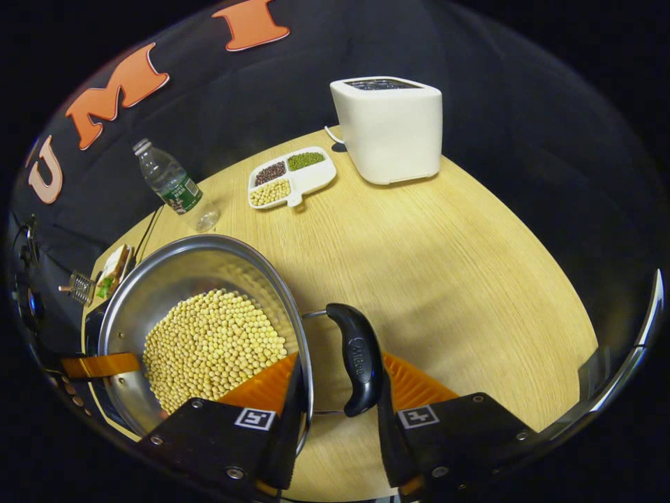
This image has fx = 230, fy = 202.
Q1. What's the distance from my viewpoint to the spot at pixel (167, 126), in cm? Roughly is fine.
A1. 37 centimetres

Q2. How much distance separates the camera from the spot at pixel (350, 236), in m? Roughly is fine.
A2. 0.27 metres

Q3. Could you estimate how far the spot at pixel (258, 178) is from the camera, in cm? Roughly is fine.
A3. 40 centimetres

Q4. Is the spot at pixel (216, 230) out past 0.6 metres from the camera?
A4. no

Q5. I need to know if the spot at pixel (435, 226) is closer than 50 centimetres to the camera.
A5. yes

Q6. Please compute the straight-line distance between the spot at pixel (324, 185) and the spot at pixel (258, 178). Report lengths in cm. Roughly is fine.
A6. 15 centimetres

